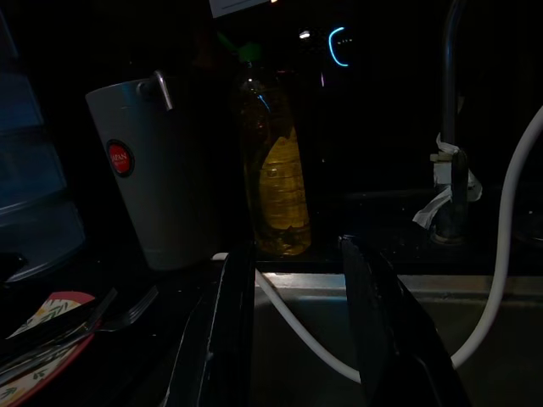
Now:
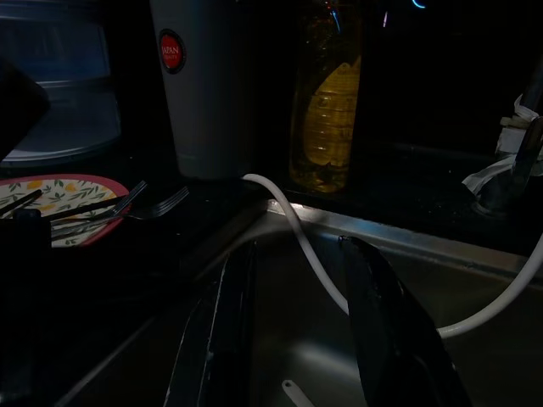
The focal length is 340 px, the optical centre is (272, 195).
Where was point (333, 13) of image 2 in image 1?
[259, 96]
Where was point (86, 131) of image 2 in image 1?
[49, 246]
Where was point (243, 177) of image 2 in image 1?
[213, 258]
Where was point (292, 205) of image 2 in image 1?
[265, 275]
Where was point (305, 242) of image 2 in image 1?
[286, 310]
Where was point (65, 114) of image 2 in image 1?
[26, 234]
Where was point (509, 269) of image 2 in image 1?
[480, 291]
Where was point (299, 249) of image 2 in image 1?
[281, 319]
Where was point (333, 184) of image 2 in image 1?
[299, 245]
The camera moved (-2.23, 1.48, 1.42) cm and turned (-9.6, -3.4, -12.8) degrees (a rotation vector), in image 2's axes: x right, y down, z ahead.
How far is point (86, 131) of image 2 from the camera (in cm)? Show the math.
Match in image 1: (49, 246)
Lens distortion: small
Without the rotation = (49, 246) rotated by (9.6, 3.4, 12.8) degrees = (77, 142)
Disparity in y = 142 − 131 = 11 px
Pixels from centre = 142 − 195 = -53 px
Depth = (focal length × move down − pixels from centre × move ahead) ÷ disparity = (340 × 1.48 − (-53) × 1.42) ÷ 11 = (503.2 − (-75.26)) ÷ 11 = 578.46 ÷ 11 = 52.6 cm
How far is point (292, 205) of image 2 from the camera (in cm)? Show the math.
Match in image 1: (265, 275)
Lens distortion: small
Without the rotation = (265, 275) rotated by (9.6, 3.4, 12.8) degrees = (274, 216)
Disparity in x = 274 − 292 = -18 px
Pixels from centre = 274 − 272 = 2 px
Depth = (focal length × move right − pixels from centre × move ahead) ÷ disparity = (340 × (-2.23) − 2 × 1.42) ÷ (-18) = (-758.2 − 2.84) ÷ (-18) = -761.04 ÷ (-18) = 42.3 cm
